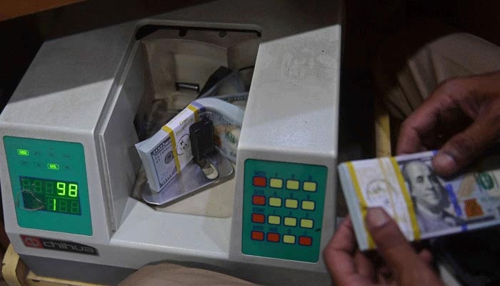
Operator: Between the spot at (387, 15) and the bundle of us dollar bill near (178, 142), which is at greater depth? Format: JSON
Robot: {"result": "spot at (387, 15)"}
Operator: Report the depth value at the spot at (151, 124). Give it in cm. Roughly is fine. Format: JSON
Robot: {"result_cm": 96}
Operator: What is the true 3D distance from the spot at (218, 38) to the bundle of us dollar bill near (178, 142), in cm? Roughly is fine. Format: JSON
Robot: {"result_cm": 13}
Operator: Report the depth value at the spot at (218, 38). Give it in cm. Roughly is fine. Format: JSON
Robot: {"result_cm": 93}
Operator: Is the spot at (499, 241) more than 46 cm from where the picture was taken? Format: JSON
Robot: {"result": true}
